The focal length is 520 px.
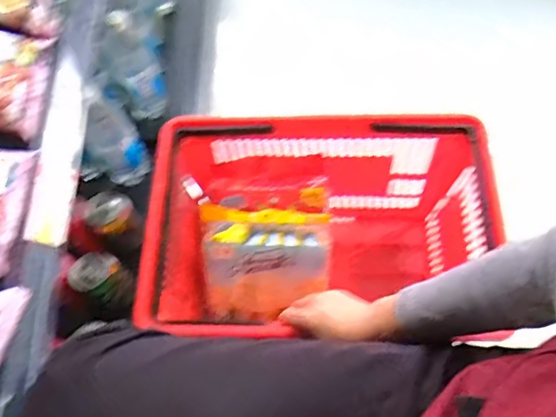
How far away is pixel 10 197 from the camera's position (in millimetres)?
532

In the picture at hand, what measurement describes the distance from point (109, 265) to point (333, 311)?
339 millimetres

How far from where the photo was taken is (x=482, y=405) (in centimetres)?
43.0

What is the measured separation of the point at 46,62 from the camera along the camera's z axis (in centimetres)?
60.0

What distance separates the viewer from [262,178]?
0.871 m

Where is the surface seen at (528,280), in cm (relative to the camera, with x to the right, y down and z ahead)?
(22.3, 6.4, 46.4)

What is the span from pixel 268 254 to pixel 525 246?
382 mm

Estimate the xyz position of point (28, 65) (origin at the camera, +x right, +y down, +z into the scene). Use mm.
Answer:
(-278, -160, 584)

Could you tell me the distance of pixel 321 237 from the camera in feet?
2.548

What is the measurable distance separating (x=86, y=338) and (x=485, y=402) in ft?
1.091

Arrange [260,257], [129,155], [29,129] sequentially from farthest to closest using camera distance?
1. [129,155]
2. [260,257]
3. [29,129]

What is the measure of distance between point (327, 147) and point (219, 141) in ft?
0.538

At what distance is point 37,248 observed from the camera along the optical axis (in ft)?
1.772

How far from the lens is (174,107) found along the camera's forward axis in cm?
98.9

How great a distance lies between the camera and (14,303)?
1.628 feet

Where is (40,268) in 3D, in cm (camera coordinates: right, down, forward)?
(-24.2, 6.1, 53.7)

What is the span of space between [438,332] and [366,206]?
430 millimetres

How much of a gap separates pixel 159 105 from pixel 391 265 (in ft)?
1.659

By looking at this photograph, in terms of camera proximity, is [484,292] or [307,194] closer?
[484,292]

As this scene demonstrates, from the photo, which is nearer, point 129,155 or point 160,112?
point 129,155

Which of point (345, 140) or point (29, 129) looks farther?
point (345, 140)

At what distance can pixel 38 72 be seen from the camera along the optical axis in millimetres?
590

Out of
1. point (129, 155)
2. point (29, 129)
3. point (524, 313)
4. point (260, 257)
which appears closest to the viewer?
point (524, 313)
